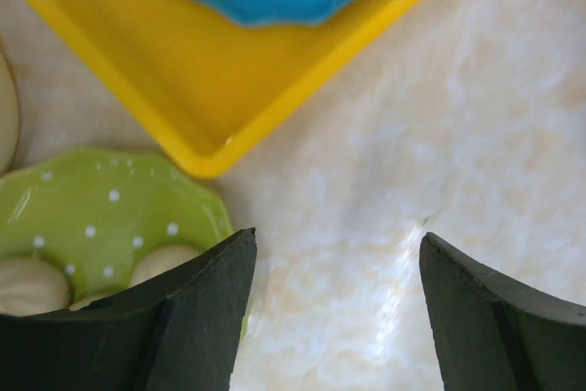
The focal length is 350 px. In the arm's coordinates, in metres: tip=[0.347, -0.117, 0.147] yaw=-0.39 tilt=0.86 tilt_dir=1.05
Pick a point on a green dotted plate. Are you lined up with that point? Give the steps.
Green dotted plate: pixel (92, 208)
Where the gripper would land if lowered straight down: (309, 216)
Error right in the image ≈ -0.156 m
Error up in the image ≈ 0.007 m
Image right, in the arm's axes = (cos(yaw), sin(yaw)) = (cos(-0.39), sin(-0.39)) = (0.925, -0.380)
Image up, in the arm's axes = (-sin(yaw), cos(yaw)) = (0.380, 0.925)
Move = error right × image right + error up × image up = -0.156 × (0.925, -0.380) + 0.007 × (0.380, 0.925) = (-0.142, 0.066) m
Goal = tip + move = (0.347, -0.117) + (-0.142, 0.066) = (0.205, -0.051) m
Length of the move = √((-0.142)² + 0.066²) = 0.157 m
Lined up (within 0.02 m)? 0.157 ≥ 0.02, so no
